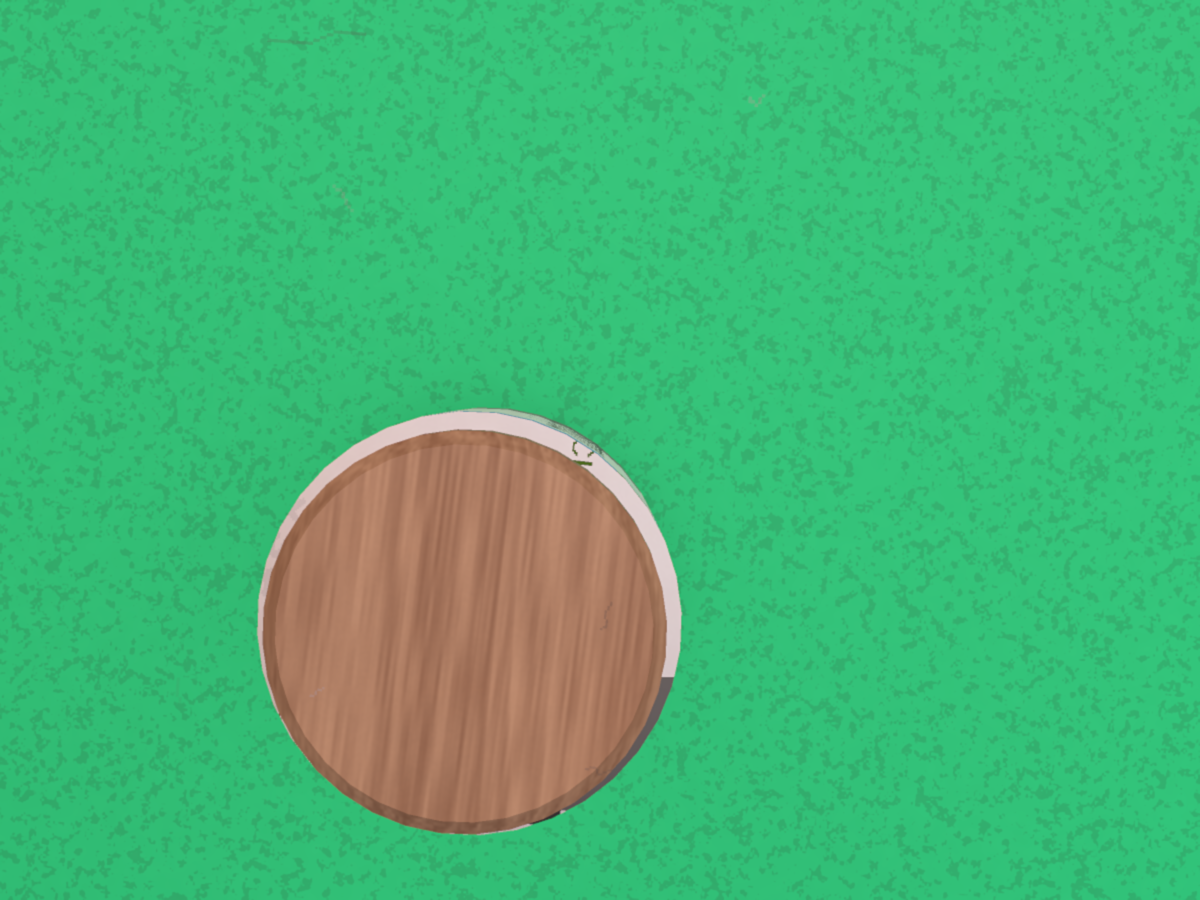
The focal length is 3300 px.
With pixel (x=261, y=596) as zero, what's the depth of pixel (x=685, y=605)? About 94 mm
With pixel (x=552, y=502) as zero, what's the depth of pixel (x=1039, y=896)? About 115 mm
With the jar at (x=470, y=621) as zero, what's the depth of pixel (x=42, y=126)? About 111 mm
How far back from the lens is pixel (x=427, y=644)? About 470 mm
what depth is pixel (x=562, y=498) at About 470 mm
Estimate how far pixel (x=562, y=498) lies from the jar at (x=470, y=621) in the physical scene. About 22 mm
